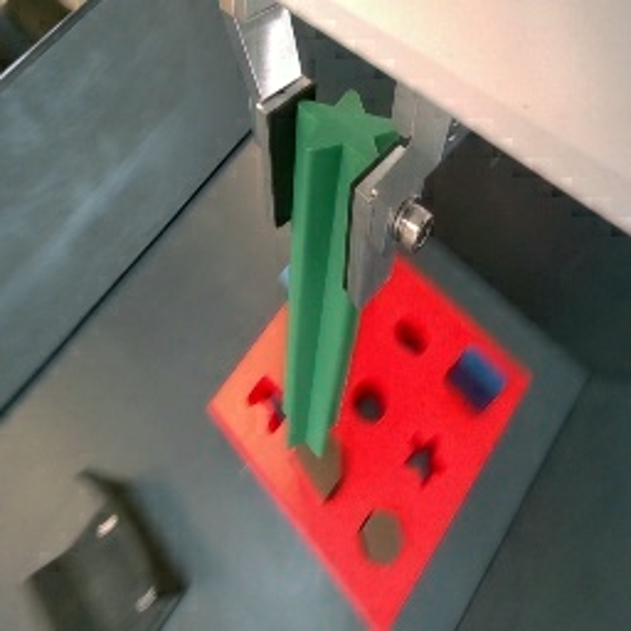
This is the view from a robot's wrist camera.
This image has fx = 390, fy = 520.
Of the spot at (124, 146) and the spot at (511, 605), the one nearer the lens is the spot at (511, 605).
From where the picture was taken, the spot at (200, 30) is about 0.53m away.
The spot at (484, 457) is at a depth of 0.36m.
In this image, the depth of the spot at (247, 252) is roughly 0.51m.
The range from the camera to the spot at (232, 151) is 0.57m.
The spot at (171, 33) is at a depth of 0.51m.
